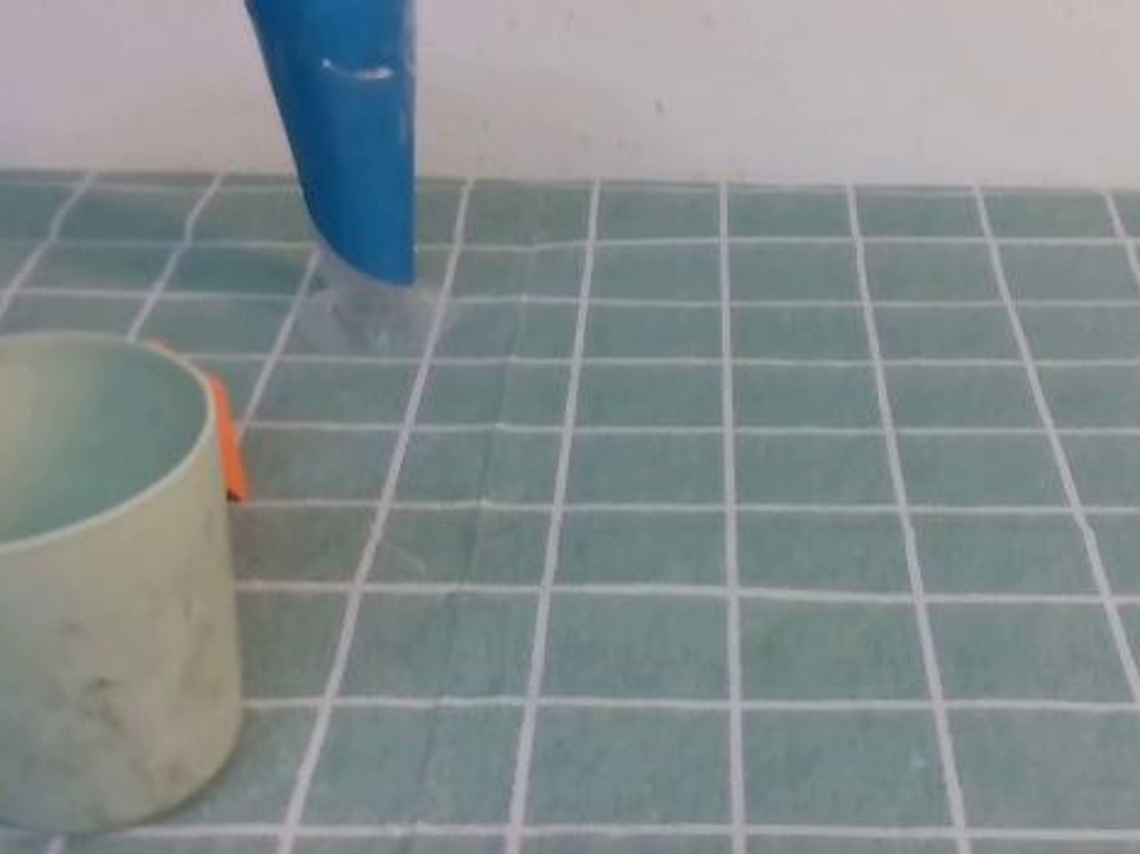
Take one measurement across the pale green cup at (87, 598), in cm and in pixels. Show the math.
Physical span ≈ 10.5 cm
Endpoints: (87, 335), (87, 830)
Span in the image = 830 - 335 = 495 px
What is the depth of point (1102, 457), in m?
0.436
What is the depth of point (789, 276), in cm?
52.0
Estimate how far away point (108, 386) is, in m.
0.317
